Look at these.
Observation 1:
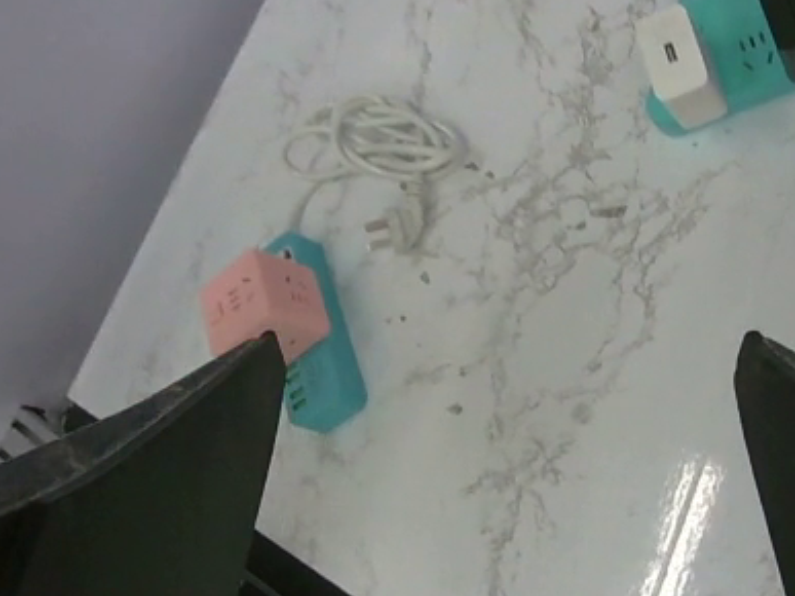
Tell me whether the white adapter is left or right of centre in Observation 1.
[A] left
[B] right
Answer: [B]
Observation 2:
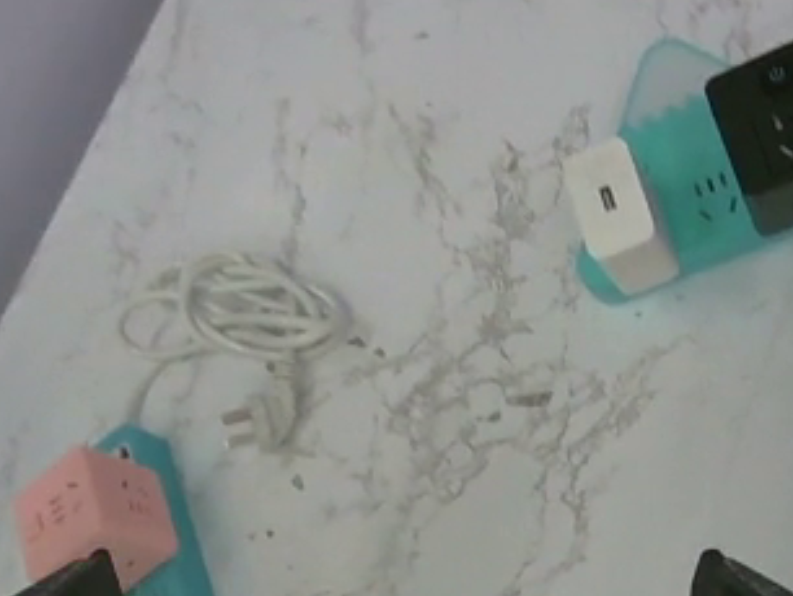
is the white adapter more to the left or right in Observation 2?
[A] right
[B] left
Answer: [A]
